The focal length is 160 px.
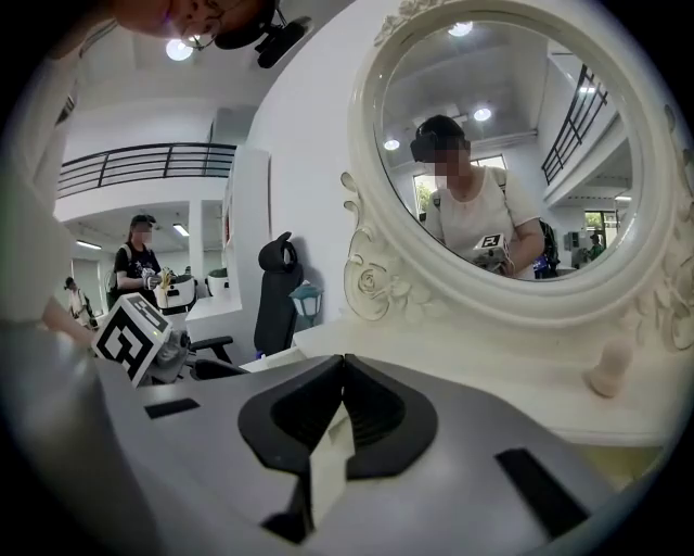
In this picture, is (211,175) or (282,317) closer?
(282,317)

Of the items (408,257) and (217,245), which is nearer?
(408,257)

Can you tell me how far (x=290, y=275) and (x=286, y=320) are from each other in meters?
0.176

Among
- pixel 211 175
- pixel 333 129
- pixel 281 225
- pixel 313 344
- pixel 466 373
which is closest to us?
pixel 466 373

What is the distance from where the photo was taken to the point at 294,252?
74.7 cm

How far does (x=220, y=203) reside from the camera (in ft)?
6.841

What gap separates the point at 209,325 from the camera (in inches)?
30.47

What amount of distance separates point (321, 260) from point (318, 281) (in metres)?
0.088

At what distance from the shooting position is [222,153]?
6.497 ft

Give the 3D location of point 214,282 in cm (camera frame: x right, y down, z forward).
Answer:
(-159.0, 10.2, 161.0)

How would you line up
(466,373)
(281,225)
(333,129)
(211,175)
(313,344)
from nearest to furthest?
(466,373) → (313,344) → (333,129) → (281,225) → (211,175)

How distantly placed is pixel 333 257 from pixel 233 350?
0.911 metres

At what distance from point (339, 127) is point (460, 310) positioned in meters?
0.631

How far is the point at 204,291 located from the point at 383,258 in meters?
2.611

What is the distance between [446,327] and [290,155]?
3.371ft

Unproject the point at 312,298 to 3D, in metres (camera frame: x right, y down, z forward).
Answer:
(-0.082, 0.054, 0.363)

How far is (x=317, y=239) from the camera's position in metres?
0.610

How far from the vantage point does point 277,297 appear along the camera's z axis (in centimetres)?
67.7

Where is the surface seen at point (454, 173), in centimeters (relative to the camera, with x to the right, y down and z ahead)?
(16.5, -15.8, 20.5)

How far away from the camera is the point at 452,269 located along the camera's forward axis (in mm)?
193

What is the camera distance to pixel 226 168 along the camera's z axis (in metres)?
2.065

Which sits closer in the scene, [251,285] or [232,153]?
[251,285]

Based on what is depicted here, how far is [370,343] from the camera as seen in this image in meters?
0.274
